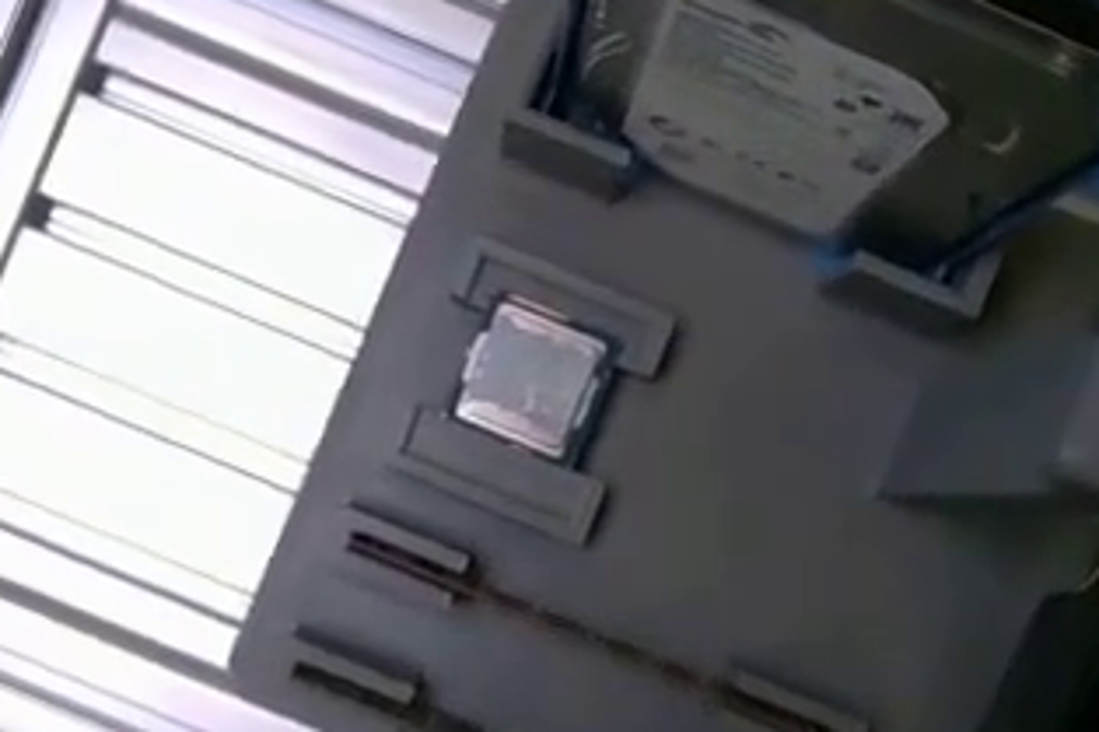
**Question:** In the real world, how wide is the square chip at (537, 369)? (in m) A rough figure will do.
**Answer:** Maybe 0.03 meters.

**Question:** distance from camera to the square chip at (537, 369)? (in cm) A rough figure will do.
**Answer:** I'd estimate 36 centimeters.

